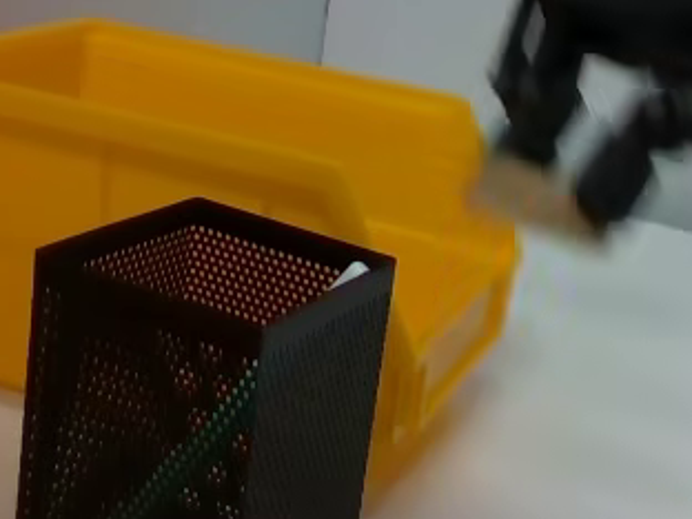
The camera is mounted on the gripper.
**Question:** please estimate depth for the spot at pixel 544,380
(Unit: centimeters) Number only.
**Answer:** 59.9

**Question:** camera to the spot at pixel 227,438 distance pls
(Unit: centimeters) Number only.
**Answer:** 34.3

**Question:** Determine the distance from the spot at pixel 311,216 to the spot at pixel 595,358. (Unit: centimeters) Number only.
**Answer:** 23.3

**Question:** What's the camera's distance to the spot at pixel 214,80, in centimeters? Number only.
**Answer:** 58.8

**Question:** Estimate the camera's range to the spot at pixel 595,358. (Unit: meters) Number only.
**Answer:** 0.631

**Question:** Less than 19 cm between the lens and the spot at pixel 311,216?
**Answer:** No.

